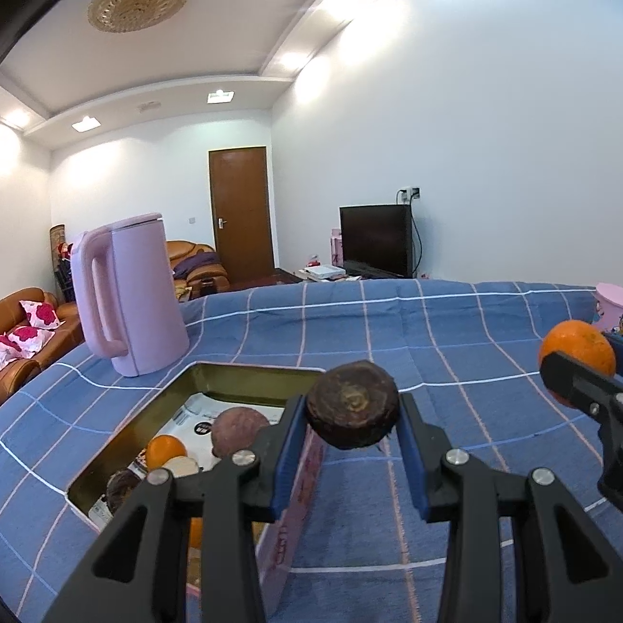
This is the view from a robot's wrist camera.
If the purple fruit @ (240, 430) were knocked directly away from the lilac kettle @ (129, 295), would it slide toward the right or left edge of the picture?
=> Right
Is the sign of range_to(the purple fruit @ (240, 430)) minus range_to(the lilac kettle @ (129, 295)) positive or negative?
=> Negative
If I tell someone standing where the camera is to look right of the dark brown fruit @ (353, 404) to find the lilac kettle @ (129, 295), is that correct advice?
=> No
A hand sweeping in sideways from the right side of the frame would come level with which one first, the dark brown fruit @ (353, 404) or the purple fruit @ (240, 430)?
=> The dark brown fruit
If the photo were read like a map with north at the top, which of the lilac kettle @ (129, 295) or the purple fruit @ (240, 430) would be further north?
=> The lilac kettle
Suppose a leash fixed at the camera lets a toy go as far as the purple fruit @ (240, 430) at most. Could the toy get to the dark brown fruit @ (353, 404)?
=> Yes
